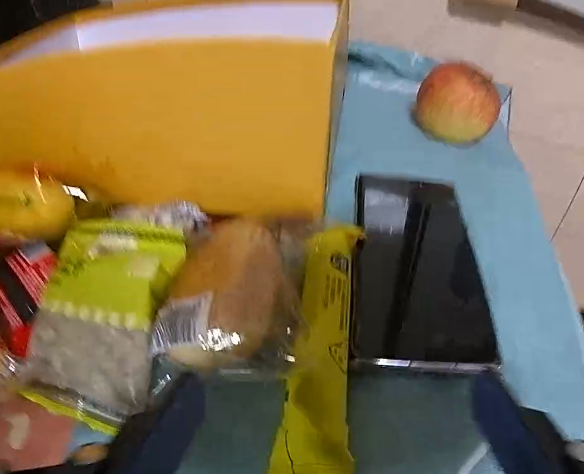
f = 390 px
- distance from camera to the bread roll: 14.4 cm
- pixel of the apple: (458, 103)
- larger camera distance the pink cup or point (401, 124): Not in the image
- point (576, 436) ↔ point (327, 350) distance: 13.0 cm
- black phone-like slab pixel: (419, 275)
